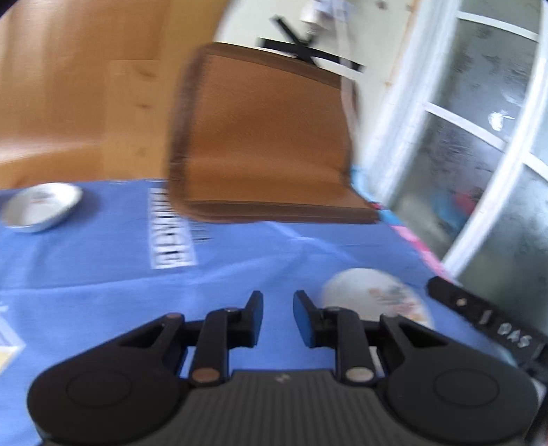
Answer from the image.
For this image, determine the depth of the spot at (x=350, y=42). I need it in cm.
about 42.6 centimetres
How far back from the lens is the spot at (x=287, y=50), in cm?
about 39.4 centimetres
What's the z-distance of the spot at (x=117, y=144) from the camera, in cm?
about 37.4 centimetres
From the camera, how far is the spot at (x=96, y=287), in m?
about 0.185 metres
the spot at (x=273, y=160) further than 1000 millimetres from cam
no
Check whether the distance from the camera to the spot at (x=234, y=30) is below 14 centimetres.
no
